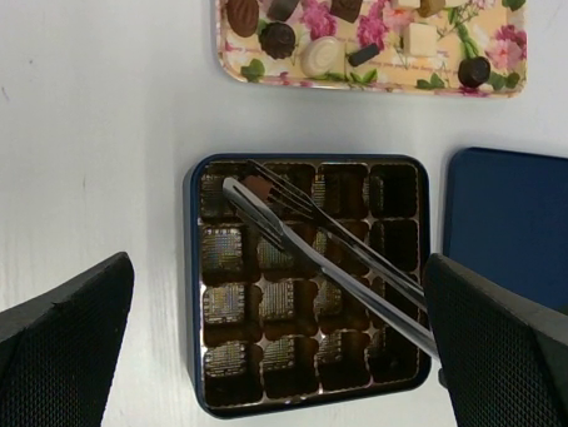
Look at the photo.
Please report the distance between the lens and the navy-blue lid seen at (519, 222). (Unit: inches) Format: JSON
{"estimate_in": 18.7}
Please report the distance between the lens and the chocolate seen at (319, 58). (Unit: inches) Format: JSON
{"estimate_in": 15.6}
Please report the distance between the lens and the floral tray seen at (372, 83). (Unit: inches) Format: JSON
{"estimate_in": 16.7}
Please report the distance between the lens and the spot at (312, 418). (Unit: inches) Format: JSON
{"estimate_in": 16.3}
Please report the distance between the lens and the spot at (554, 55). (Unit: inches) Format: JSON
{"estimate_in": 19.2}
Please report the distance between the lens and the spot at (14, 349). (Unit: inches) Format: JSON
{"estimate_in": 3.4}
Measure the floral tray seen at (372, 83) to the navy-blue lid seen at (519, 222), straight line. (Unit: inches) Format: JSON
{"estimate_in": 8.0}
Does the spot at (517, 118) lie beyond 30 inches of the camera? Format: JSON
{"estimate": false}
